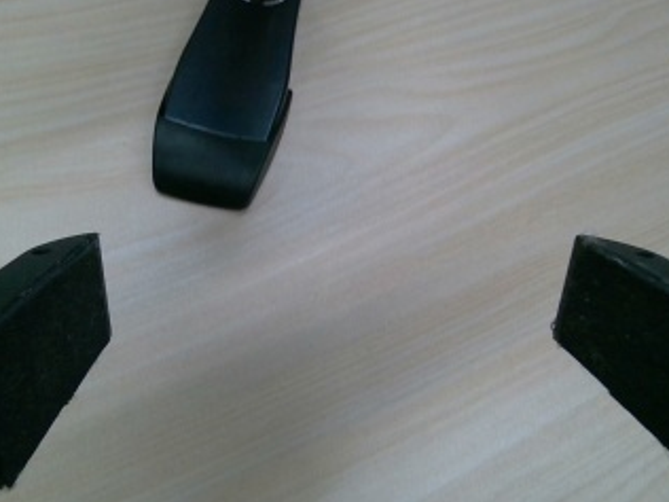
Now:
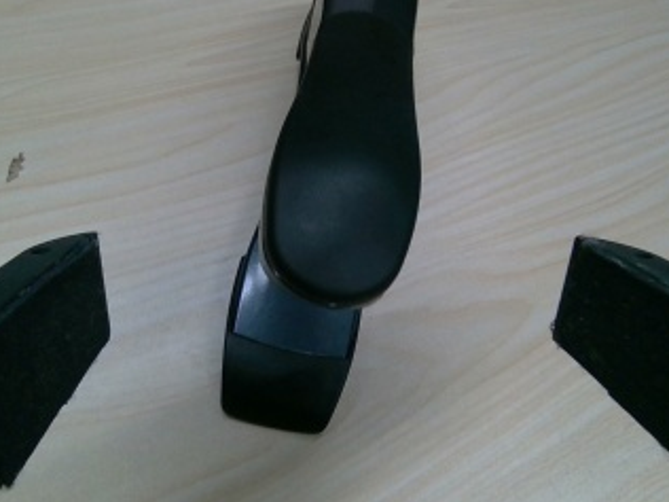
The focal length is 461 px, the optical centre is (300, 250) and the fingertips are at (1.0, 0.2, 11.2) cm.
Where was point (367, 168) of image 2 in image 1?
out of view
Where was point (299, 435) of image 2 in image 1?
[223, 211]
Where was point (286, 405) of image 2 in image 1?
[211, 182]
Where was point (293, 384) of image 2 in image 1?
[217, 163]
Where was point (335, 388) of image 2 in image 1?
[256, 169]
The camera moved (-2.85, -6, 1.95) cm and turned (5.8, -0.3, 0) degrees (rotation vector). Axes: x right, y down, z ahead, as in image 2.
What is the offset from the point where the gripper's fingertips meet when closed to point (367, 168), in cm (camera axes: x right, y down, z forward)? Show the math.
Match in image 1: out of view, so can't triangulate
Depth ≈ 12.1 cm
Right of the camera = (x - centre x) · depth / focal length = (367 - 300) · 12.1 / 461 = 1.8 cm
Down from the camera = (y - centre y) · depth / focal length = (168 - 250) · 12.1 / 461 = -2.2 cm
From the fingertips = (right, down, depth) - fingertips = (1.8, -2.2, 12.1) - (1.0, 0.2, 11.2) = (0.8, -2.4, 0.9) cm
Is that point where the fingertips would close? no
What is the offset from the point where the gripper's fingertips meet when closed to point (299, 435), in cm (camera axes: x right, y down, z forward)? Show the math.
Match in image 1: (223, 211)
Lens distortion: small
With the camera's turn undone = (223, 211) rotated by (-5.8, 0.3, 0) degrees = (226, 258)
Disparity in y = 258 - 435 = -177 px
Pixels from centre = 258 - 250 = 8 px
Depth = (focal length · move down - pixels from centre · move ahead) / disparity = (461 · (-6) - 8 · 1.95) / (-177) = (-2766 - 15.6) / (-177) = -2781.6 / (-177) = 15.7 cm
Right of the camera = (x - centre x) · depth / focal length = (299 - 300) · 15.7 / 461 = 0.0 cm
Down from the camera = (y - centre y) · depth / focal length = (435 - 250) · 15.7 / 461 = 6.3 cm
From the fingertips = (right, down, depth) - fingertips = (0.0, 6.3, 15.7) - (1.0, 0.2, 11.2) = (-1.0, 6.1, 4.5) cm
Is that point where the fingertips would close? no
